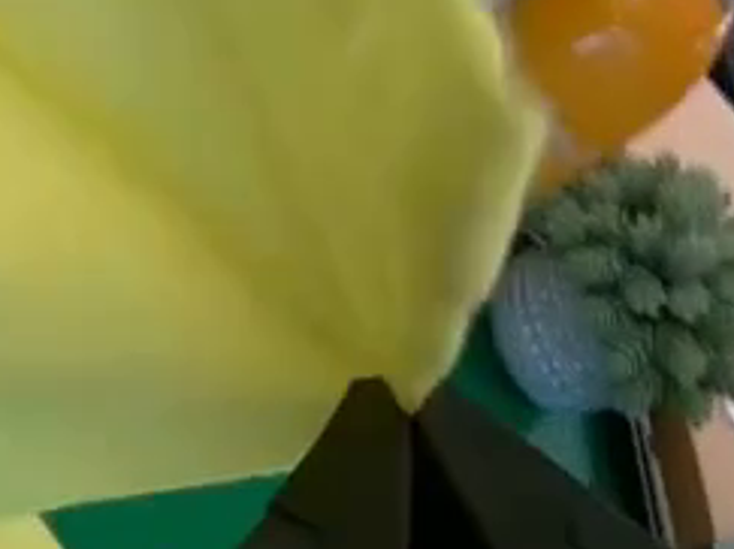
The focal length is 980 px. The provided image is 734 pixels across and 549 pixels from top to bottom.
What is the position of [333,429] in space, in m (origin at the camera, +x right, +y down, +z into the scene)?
(-0.003, 0.014, 0.087)

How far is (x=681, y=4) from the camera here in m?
0.402

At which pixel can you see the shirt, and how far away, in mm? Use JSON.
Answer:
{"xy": [397, 339], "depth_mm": 124}

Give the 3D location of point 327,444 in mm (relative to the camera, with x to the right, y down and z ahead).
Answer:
(-4, 15, 84)

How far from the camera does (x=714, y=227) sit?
0.487 meters

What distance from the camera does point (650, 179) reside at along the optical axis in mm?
499

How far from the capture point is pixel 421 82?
4.87 inches

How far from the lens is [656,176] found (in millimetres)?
501

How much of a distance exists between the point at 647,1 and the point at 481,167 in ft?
1.040

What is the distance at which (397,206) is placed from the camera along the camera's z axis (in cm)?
12.5

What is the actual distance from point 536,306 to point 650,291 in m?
0.063

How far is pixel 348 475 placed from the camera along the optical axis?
0.255 ft

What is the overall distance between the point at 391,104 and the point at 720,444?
60.9 cm

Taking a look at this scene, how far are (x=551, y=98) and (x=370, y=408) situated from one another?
1.137ft

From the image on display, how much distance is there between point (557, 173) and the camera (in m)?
0.446
